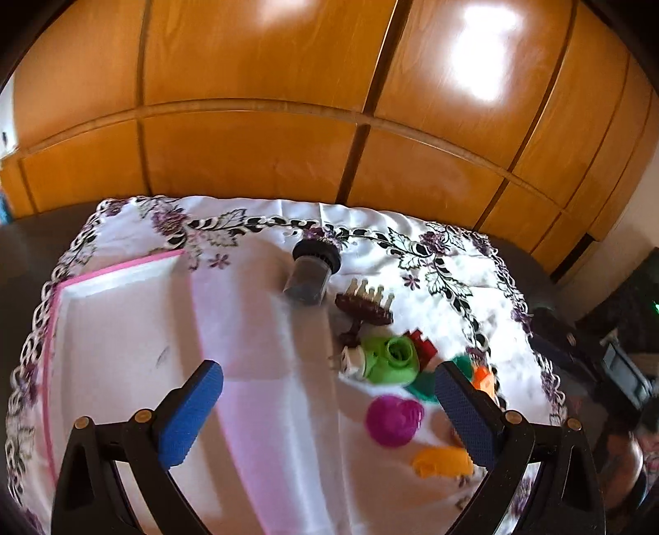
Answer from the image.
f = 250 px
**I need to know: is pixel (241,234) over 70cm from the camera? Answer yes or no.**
no

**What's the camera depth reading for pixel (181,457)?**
about 6.1cm

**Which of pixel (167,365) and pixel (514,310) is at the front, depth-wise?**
pixel (167,365)

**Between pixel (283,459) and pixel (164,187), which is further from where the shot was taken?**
pixel (164,187)

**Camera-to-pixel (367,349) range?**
about 23.3cm

